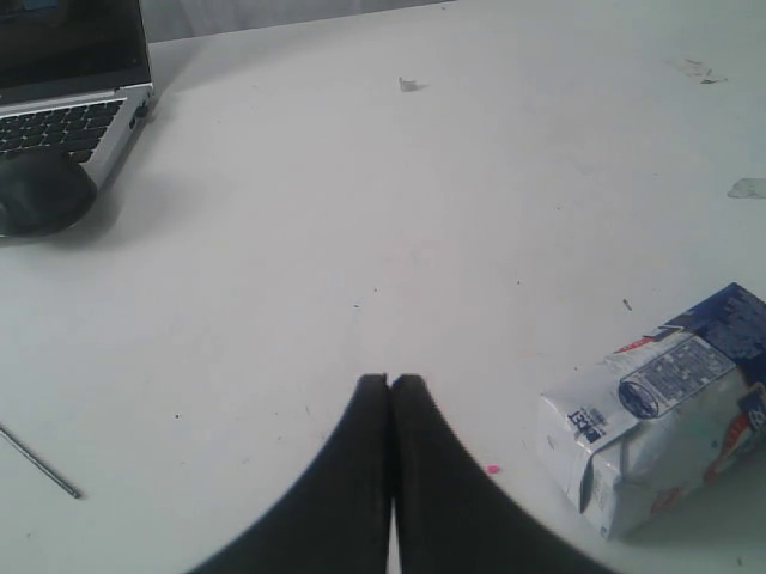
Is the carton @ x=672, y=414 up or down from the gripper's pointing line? Down
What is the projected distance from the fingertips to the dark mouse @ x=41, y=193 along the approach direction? 28.3 centimetres
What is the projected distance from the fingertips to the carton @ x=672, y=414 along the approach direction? 6.1 centimetres
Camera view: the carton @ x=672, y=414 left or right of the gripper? Right
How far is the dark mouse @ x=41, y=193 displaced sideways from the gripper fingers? Left 22.6 centimetres
